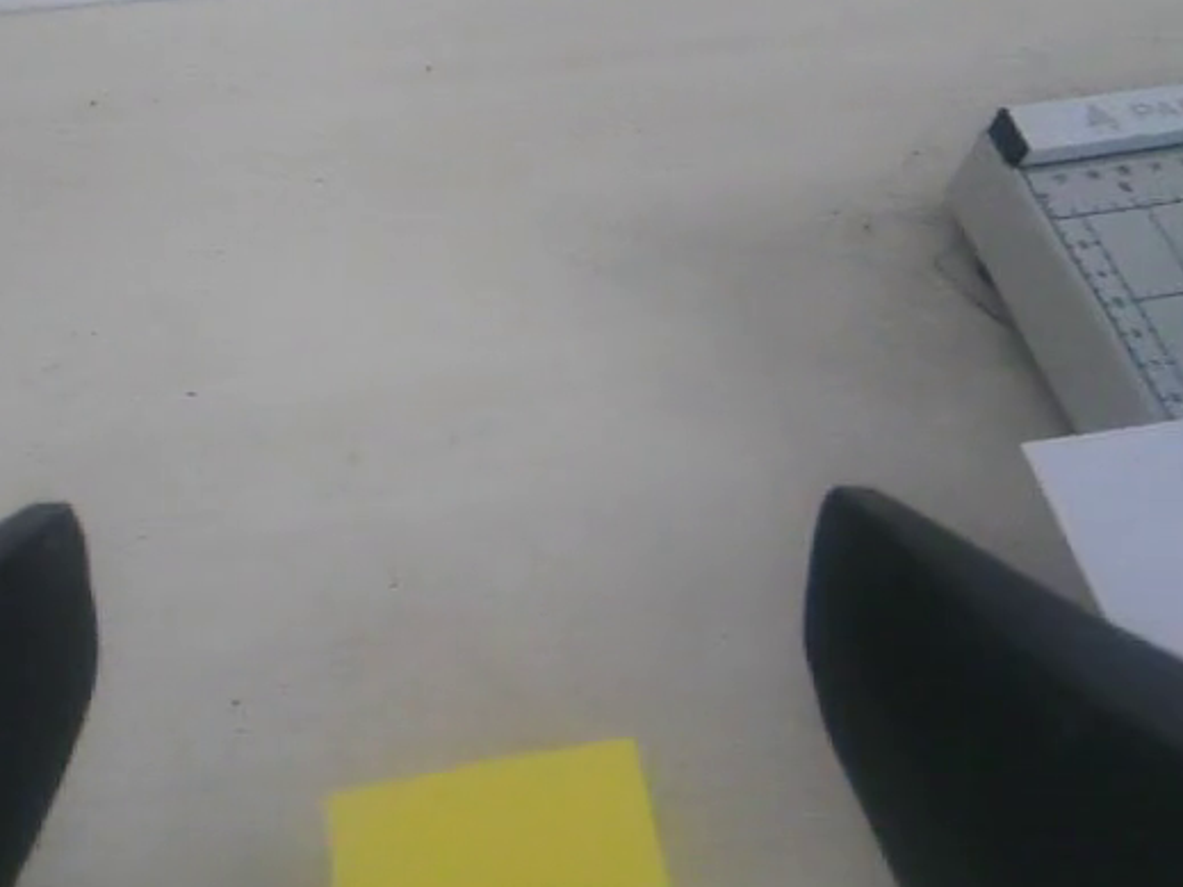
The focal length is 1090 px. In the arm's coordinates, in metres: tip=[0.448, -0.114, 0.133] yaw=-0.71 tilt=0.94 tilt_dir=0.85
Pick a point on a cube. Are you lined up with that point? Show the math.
Cube: pixel (502, 842)
Going straight down, the gripper lands at: (412, 779)
Gap right in the image ≈ 0.017 m
Gap up in the image ≈ -0.010 m
Image right, in the arm's axes = (cos(yaw), sin(yaw)) = (cos(-0.71), sin(-0.71)) = (0.758, -0.652)
Image up, in the arm's axes = (-sin(yaw), cos(yaw)) = (0.652, 0.758)
Move = gap right × image right + gap up × image up = 0.017 × (0.758, -0.652) + (-0.010) × (0.652, 0.758) = (0.006, -0.019) m
New position = tip + move = (0.448, -0.114) + (0.006, -0.019) = (0.454, -0.133) m
Distance to move = √(0.006² + (-0.019)²) = 0.01992 m
Lined up (within 0.02 m)? 0.01992 < 0.02, so yes
